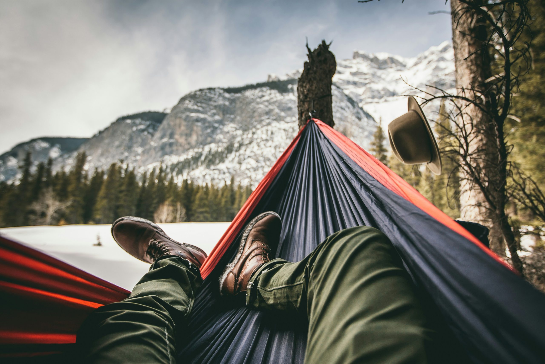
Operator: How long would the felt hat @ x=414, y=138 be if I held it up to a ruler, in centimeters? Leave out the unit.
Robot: 29.7
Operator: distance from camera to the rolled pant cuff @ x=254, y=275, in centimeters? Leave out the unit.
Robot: 91.0
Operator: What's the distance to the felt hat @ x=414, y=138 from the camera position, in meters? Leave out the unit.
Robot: 0.987
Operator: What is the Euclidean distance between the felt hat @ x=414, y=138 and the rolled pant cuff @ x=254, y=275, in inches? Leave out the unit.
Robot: 29.2
